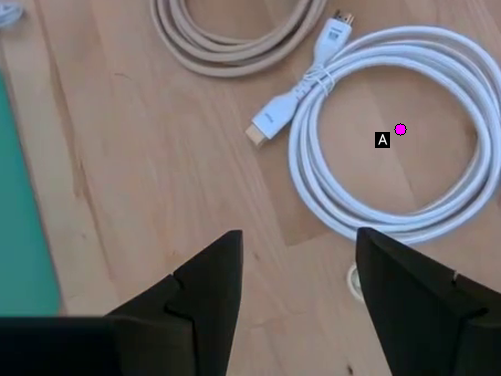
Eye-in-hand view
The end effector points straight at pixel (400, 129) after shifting 0.085 metres to the right and 0.002 metres up.
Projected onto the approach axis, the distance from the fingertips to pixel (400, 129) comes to 0.149 metres.
